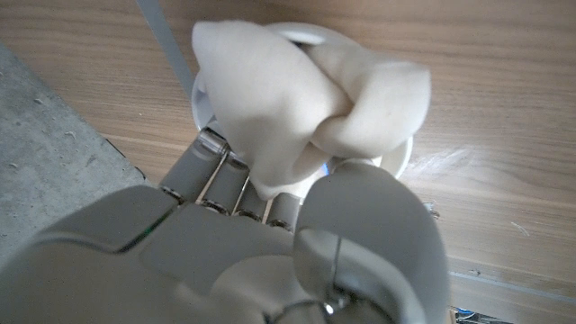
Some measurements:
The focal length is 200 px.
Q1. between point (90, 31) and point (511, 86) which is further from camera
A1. point (90, 31)

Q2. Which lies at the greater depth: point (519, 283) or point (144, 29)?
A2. point (519, 283)

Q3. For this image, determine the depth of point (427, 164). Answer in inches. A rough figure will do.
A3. 8

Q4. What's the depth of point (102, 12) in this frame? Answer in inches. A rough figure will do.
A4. 6

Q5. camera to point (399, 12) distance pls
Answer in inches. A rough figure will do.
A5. 5

